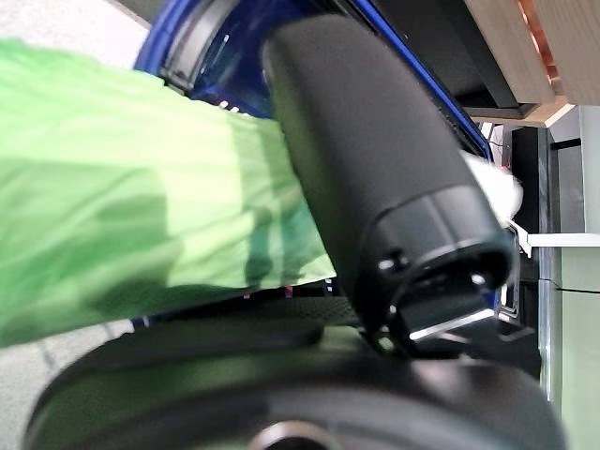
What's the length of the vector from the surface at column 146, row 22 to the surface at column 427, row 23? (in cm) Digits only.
41.2
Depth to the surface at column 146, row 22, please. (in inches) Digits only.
17.6
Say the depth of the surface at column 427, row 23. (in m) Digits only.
0.338
